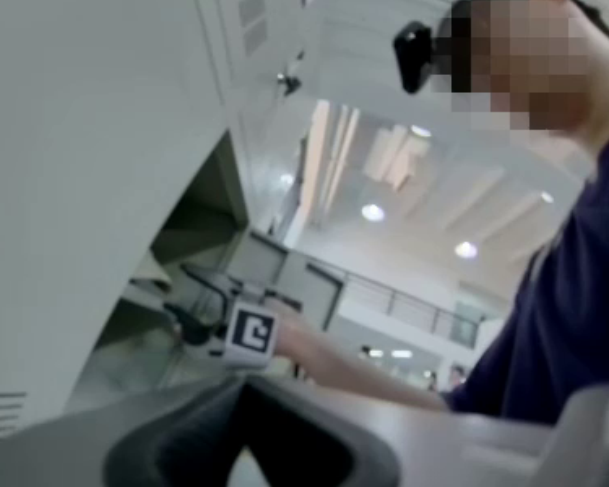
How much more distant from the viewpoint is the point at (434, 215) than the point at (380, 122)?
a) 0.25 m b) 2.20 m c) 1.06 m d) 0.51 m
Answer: c)
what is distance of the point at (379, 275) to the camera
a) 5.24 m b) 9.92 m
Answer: a)
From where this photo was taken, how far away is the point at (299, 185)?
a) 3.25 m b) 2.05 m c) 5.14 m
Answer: c)
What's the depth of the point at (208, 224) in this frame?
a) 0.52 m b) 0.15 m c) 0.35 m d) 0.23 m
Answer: a)
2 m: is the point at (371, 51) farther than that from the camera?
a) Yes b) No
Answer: b)
